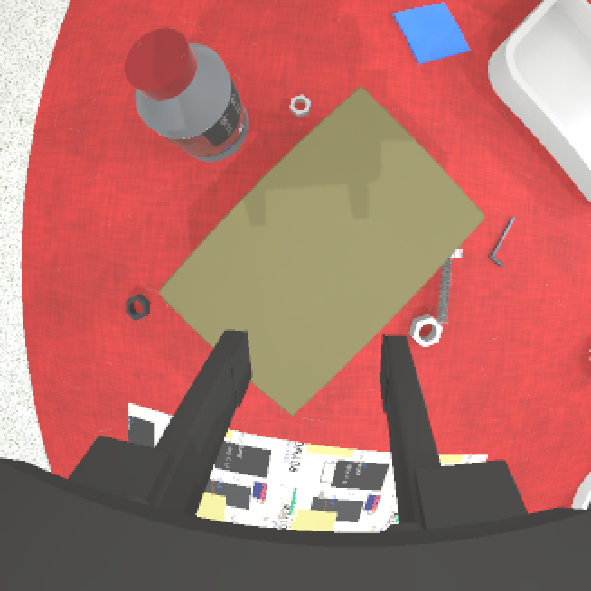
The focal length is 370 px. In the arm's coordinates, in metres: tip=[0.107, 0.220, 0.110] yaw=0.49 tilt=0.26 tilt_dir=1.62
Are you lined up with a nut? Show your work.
Nut: pixel (431, 337)
Spot straight below the gripper: (310, 309)
Gap right in the image ≈ 0.085 m
Gap up in the image ≈ -0.033 m
Image right, in the arm's axes = (cos(yaw), sin(yaw)) = (cos(0.49), sin(0.49)) = (0.882, 0.471)
Image up, in the arm's axes = (-sin(yaw), cos(yaw)) = (-0.471, 0.882)
Move = gap right × image right + gap up × image up = 0.085 × (0.882, 0.471) + (-0.033) × (-0.471, 0.882) = (0.091, 0.011) m
Goal = tip + move = (0.107, 0.220) + (0.091, 0.011) = (0.198, 0.231) m
Length of the move = √(0.091² + 0.011²) = 0.092 m
Lined up (within 0.02 m)? 0.092 ≥ 0.02, so no
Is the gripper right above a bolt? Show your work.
Bolt: pixel (445, 288)
Spot straight below the gripper: (310, 309)
Gap right in the image ≈ 0.091 m
Gap up in the image ≈ 0.003 m
Image right, in the arm's axes = (cos(yaw), sin(yaw)) = (cos(0.49), sin(0.49)) = (0.882, 0.471)
Image up, in the arm's axes = (-sin(yaw), cos(yaw)) = (-0.471, 0.882)
Move = gap right × image right + gap up × image up = 0.091 × (0.882, 0.471) + 0.003 × (-0.471, 0.882) = (0.079, 0.046) m
Goal = tip + move = (0.107, 0.220) + (0.079, 0.046) = (0.186, 0.266) m
Length of the move = √(0.079² + 0.046²) = 0.091 m
Lined up (within 0.02 m)? 0.091 ≥ 0.02, so no
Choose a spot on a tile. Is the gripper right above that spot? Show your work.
Tile: pixel (431, 33)
Spot straight below the gripper: (310, 309)
Gap right in the image ≈ 0.085 m
Gap up in the image ≈ 0.194 m
Image right, in the arm's axes = (cos(yaw), sin(yaw)) = (cos(0.49), sin(0.49)) = (0.882, 0.471)
Image up, in the arm's axes = (-sin(yaw), cos(yaw)) = (-0.471, 0.882)
Move = gap right × image right + gap up × image up = 0.085 × (0.882, 0.471) + 0.194 × (-0.471, 0.882) = (-0.016, 0.211) m
Goal = tip + move = (0.107, 0.220) + (-0.016, 0.211) = (0.091, 0.431) m
Length of the move = √((-0.016)² + 0.211²) = 0.212 m
Lined up (within 0.02 m)? 0.212 ≥ 0.02, so no
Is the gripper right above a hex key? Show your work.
Hex key: pixel (499, 243)
Spot straight below the gripper: (310, 309)
Gap right in the image ≈ 0.137 m
Gap up in the image ≈ 0.034 m
Image right, in the arm's axes = (cos(yaw), sin(yaw)) = (cos(0.49), sin(0.49)) = (0.882, 0.471)
Image up, in the arm's axes = (-sin(yaw), cos(yaw)) = (-0.471, 0.882)
Move = gap right × image right + gap up × image up = 0.137 × (0.882, 0.471) + 0.034 × (-0.471, 0.882) = (0.105, 0.095) m
Goal = tip + move = (0.107, 0.220) + (0.105, 0.095) = (0.212, 0.315) m
Length of the move = √(0.105² + 0.095²) = 0.142 m
Lined up (within 0.02 m)? 0.142 ≥ 0.02, so no
